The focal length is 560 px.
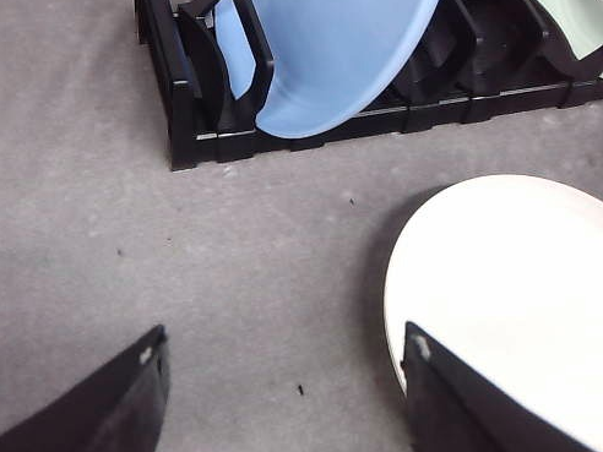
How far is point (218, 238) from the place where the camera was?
330mm

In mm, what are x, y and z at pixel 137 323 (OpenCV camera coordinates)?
(-87, 52, 297)

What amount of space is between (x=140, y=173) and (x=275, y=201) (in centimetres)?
8.5

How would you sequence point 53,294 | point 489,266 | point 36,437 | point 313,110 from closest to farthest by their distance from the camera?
point 36,437 → point 53,294 → point 313,110 → point 489,266

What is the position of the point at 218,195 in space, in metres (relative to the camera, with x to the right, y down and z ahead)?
(-0.051, -0.019, 0.344)

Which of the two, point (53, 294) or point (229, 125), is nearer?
point (53, 294)

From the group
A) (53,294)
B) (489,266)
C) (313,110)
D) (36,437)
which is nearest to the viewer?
(36,437)

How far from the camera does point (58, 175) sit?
327mm

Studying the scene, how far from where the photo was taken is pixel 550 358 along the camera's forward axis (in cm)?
33.5

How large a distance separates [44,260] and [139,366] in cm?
22.7

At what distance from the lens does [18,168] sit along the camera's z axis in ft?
1.061

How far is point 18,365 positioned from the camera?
275mm

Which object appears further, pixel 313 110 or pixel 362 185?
pixel 362 185

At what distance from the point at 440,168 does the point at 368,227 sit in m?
0.076

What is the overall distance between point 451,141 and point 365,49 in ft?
0.454

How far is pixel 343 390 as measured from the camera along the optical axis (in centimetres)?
30.5

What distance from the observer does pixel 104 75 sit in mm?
368

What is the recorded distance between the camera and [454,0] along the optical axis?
0.353 meters

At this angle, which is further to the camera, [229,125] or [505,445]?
[229,125]

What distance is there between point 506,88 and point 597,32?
10.1 cm

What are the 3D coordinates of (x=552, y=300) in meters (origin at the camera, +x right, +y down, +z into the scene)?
(0.155, 0.046, 0.353)

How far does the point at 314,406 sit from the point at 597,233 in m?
0.220

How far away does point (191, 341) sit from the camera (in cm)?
29.9
